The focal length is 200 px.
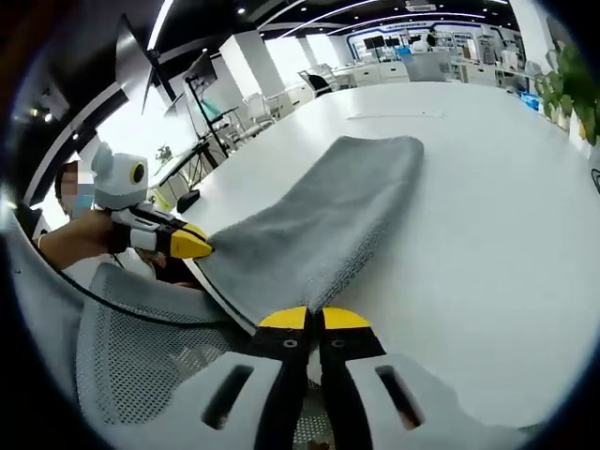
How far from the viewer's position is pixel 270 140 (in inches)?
26.52

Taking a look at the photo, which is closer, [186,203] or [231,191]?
[231,191]

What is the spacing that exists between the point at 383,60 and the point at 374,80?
3.264m

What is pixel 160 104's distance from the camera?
2.968 metres

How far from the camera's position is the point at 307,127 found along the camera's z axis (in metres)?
0.615

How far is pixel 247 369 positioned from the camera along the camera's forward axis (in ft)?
0.172

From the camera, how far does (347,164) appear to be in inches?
12.10

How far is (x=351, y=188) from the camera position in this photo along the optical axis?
263 mm

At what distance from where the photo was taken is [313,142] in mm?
490

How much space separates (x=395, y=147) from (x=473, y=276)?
234mm

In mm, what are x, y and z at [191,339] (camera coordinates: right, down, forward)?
(-127, 129, 156)

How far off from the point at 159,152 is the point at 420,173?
3.718 m

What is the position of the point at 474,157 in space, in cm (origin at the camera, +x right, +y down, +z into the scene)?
(27.6, -10.3, 23.5)

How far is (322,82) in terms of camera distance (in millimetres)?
2217

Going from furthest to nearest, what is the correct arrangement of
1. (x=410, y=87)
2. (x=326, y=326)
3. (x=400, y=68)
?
(x=400, y=68), (x=410, y=87), (x=326, y=326)

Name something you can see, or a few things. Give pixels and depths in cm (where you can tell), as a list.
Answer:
- towel (328,216): 23.7 cm
- table (487,206)

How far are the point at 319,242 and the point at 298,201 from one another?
9.3cm

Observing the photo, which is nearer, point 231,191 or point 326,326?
point 326,326
